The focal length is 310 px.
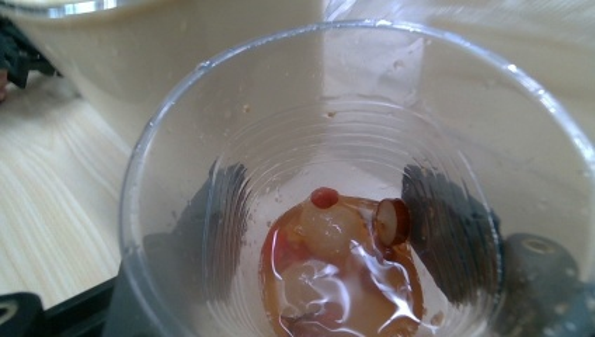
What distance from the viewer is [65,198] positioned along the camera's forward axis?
234 mm

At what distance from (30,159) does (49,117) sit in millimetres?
60

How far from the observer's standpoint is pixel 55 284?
189 mm

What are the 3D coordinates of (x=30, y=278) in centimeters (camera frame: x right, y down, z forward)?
(-17.1, 7.1, 19.4)

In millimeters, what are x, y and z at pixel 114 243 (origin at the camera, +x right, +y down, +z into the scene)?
(-121, 50, 202)

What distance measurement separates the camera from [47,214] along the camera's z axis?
8.93 inches

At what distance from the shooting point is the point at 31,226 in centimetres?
22.1

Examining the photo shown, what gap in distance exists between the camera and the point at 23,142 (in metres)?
0.29

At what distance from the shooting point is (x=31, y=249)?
0.685ft

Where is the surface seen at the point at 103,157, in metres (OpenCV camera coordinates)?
(-0.164, -0.009, 0.257)

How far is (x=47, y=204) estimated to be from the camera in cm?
23.3

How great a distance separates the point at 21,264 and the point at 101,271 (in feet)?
0.20

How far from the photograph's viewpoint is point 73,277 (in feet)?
0.62

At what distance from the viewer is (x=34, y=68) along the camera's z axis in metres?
0.27

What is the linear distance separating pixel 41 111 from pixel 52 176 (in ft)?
0.37
